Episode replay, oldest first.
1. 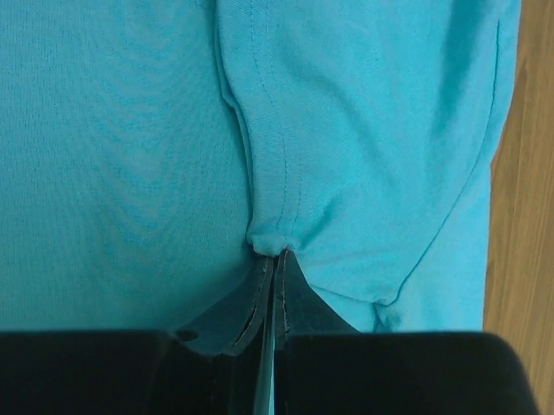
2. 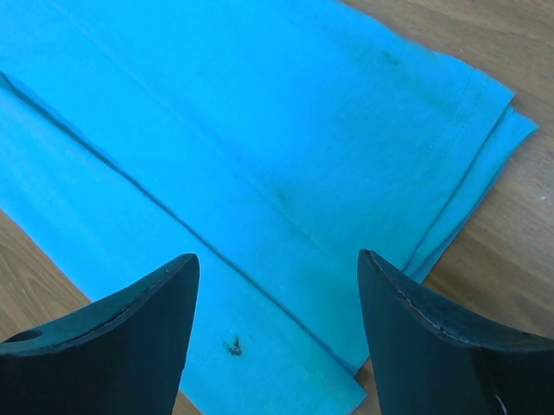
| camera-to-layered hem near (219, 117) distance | 224 mm |
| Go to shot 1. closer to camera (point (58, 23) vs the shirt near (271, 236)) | point (58, 23) |
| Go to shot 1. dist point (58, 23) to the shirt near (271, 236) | 92 mm |
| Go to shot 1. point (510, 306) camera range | 247 mm |
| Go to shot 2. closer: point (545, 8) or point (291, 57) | point (545, 8) |
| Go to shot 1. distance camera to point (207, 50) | 134 mm |
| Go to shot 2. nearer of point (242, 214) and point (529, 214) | point (529, 214) |
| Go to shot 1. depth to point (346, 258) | 162 mm |
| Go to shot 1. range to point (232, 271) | 144 mm |
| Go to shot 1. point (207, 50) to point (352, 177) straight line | 73 mm |
